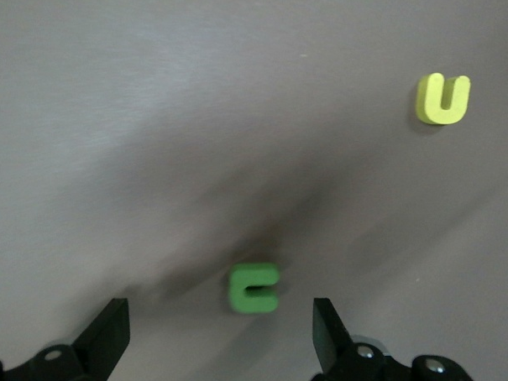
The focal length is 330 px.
> tool tip to the dark green letter at x=254, y=288, distance please
Tell me briefly.
approx 0.019m
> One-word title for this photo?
Letters
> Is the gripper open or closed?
It's open.
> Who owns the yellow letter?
The photo can't show who owns it.
